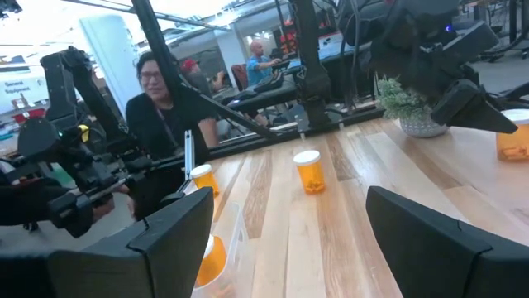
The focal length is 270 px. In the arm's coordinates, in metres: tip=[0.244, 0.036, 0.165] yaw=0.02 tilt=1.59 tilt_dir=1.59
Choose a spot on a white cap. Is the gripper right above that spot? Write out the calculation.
White cap: pixel (307, 157)
Where the gripper would land: below the picture
Error right in the picture ≈ 0.029 m
Error up in the picture ≈ 0.324 m
Picture right, in the arm's axes = (cos(yaw), sin(yaw)) = (cos(0.02), sin(0.02)) = (1.000, 0.020)
Picture up, in the arm's axes = (-sin(yaw), cos(yaw)) = (-0.020, 1.000)
Move = error right * picture right + error up * picture up = 0.029 * (1.000, 0.020) + 0.324 * (-0.020, 1.000) = (0.023, 0.325) m
New position = tip + move = (0.244, 0.036) + (0.023, 0.325) = (0.267, 0.361) m
Length of the move = sqrt(0.023^2 + 0.325^2) = 0.326 m
Lined up (within 0.02 m)? 0.326 >= 0.02, so no
